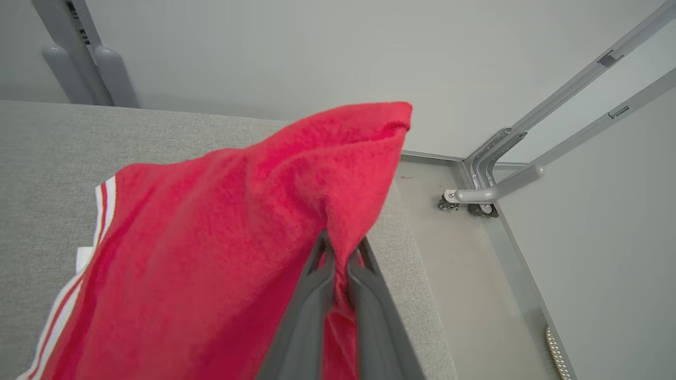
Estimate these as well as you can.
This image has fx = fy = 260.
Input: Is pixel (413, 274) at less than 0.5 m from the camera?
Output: Yes
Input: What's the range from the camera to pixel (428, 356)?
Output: About 0.223 m
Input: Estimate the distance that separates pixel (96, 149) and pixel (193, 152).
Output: About 0.081 m
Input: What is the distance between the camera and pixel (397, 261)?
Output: About 0.260 m
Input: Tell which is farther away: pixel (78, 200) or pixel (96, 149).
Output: Pixel (96, 149)
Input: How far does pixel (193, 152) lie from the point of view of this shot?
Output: About 0.261 m
